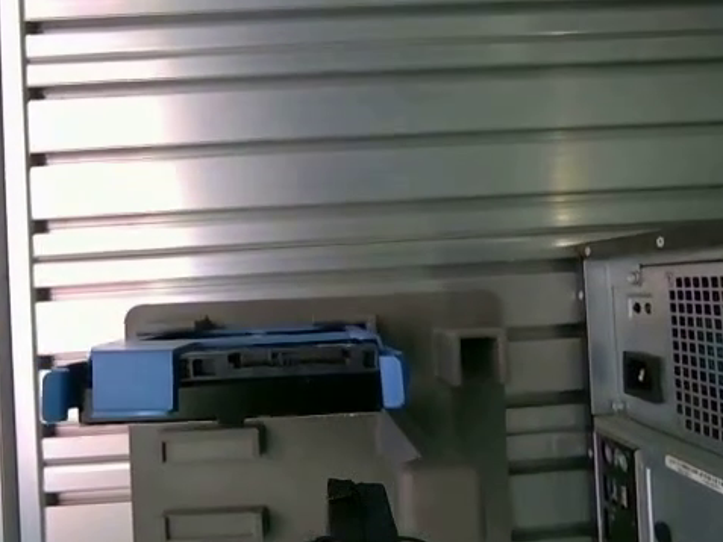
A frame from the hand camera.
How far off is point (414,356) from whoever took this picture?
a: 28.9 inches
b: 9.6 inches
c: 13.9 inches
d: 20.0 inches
c

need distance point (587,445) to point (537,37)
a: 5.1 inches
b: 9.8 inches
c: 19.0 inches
b

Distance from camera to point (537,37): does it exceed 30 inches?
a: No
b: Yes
a

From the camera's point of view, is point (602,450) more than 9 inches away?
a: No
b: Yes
b

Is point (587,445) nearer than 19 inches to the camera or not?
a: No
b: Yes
b

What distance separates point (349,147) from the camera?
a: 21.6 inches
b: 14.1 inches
b

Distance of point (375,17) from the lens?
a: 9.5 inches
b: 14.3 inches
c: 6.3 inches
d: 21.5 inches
b

